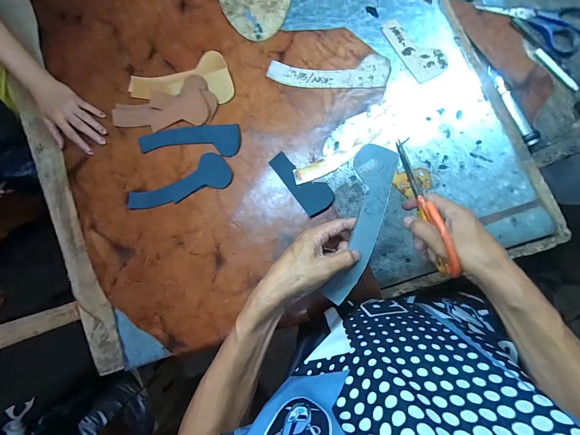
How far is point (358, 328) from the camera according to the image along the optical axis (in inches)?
13.53

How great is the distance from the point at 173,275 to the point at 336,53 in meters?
0.503

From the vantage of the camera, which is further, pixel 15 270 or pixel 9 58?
pixel 15 270

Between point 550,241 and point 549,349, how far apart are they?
0.668ft

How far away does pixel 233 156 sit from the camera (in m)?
0.513

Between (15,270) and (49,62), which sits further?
(15,270)

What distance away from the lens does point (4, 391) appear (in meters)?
1.161

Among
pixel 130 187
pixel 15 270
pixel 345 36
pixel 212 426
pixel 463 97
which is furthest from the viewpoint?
pixel 15 270

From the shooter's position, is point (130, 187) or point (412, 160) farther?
point (130, 187)

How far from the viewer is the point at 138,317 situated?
53.4cm

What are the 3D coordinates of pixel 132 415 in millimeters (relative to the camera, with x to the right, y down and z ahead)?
(-675, 846, 1186)

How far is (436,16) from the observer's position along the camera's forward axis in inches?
17.92

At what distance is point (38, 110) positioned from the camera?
0.574m

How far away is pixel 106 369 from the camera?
559 millimetres

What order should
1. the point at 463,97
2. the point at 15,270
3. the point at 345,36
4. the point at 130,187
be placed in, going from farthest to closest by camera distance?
the point at 15,270 > the point at 130,187 > the point at 345,36 > the point at 463,97

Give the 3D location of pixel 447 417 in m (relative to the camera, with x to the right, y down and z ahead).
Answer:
(0.122, 0.155, 0.215)

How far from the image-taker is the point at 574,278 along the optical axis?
125.2 centimetres

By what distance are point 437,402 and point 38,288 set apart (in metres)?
1.507

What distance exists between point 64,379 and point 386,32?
5.060 ft

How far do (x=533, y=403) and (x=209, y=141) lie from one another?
54.3 cm

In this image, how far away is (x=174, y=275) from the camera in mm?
526

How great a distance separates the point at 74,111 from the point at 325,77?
0.499 metres

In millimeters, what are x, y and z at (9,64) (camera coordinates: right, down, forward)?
(-542, -295, 535)
